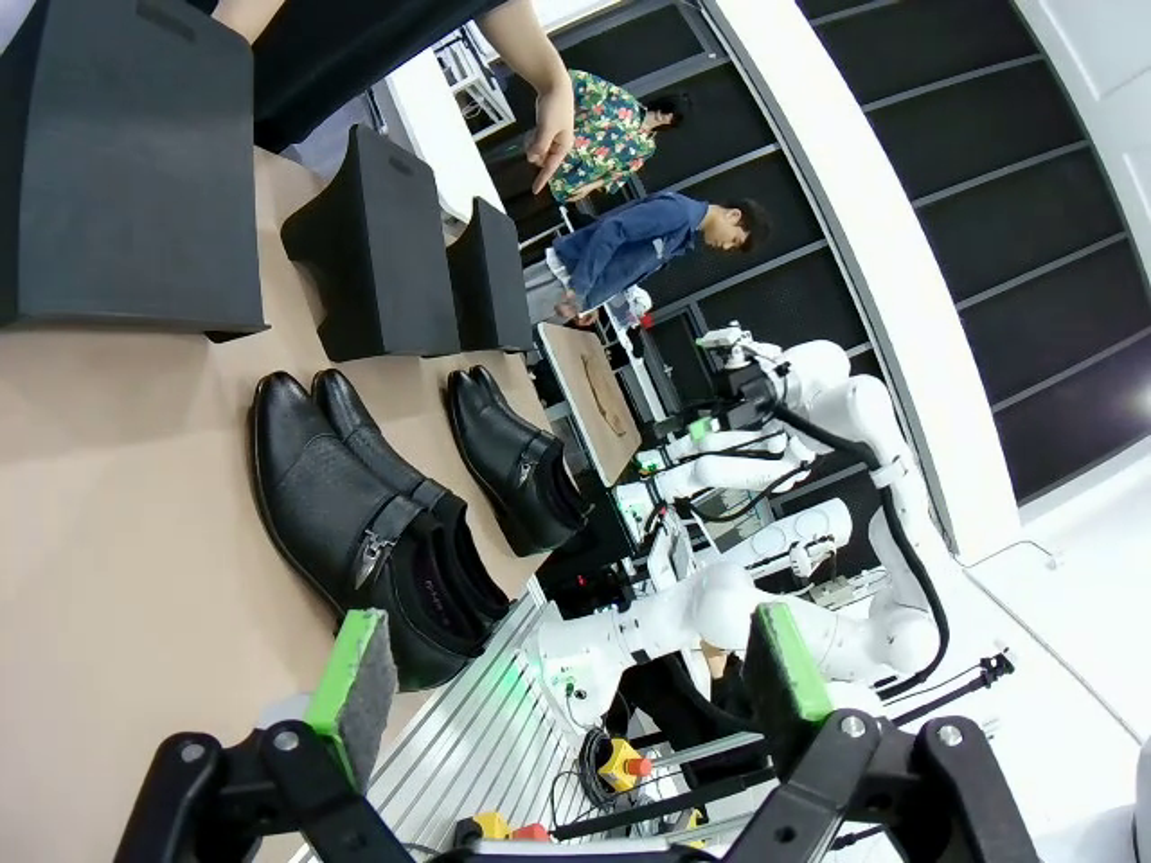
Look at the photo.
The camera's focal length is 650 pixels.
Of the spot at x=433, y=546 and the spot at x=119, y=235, the spot at x=119, y=235 is lower.
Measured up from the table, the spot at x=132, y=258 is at 65 mm.
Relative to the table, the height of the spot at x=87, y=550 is 0 mm.
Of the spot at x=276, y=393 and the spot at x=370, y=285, the spot at x=370, y=285 is higher.
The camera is 320 mm above the table.
